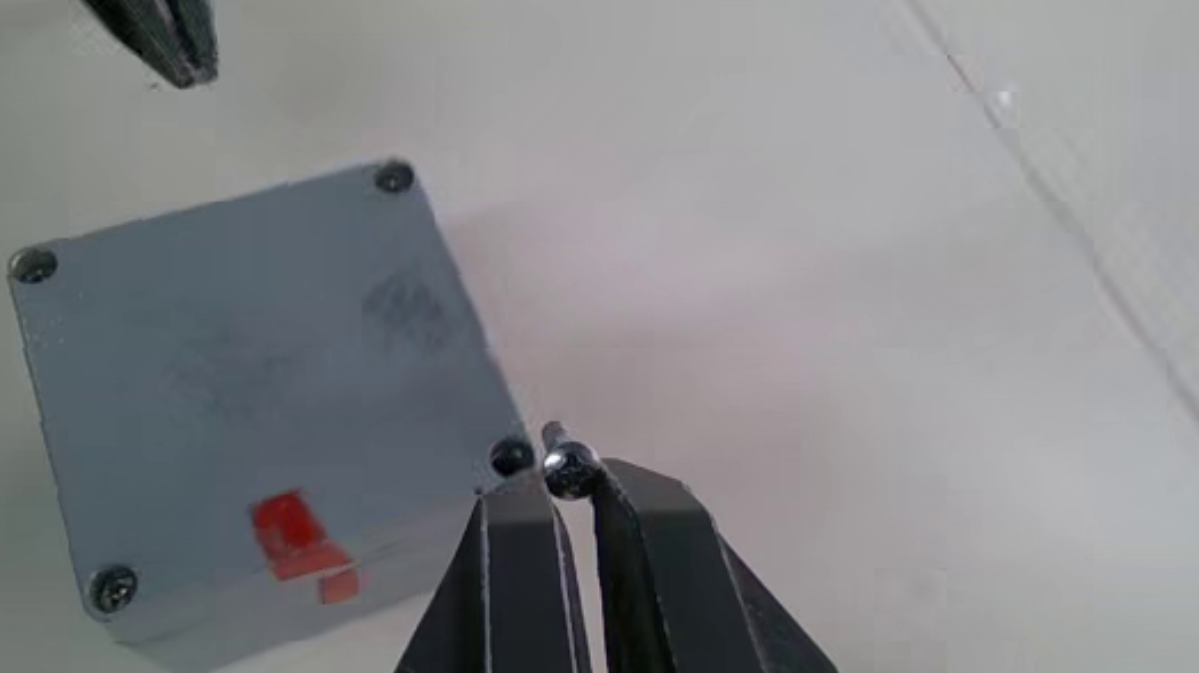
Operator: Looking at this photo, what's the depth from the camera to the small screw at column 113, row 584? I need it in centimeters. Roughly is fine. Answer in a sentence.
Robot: The range from the camera to the small screw at column 113, row 584 is 14 centimeters.
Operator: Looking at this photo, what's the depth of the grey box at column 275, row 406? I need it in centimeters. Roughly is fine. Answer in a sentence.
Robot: The range from the camera to the grey box at column 275, row 406 is 15 centimeters.
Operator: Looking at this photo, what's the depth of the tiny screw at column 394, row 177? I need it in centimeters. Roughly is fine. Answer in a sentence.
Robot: The range from the camera to the tiny screw at column 394, row 177 is 17 centimeters.
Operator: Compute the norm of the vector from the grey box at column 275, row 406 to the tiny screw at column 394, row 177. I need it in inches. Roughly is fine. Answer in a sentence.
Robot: The distance of the grey box at column 275, row 406 from the tiny screw at column 394, row 177 is about 2 inches.
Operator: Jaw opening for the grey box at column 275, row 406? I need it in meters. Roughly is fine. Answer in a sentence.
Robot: A gripper closing on the grey box at column 275, row 406 needs an opening of about 0.08 meters.
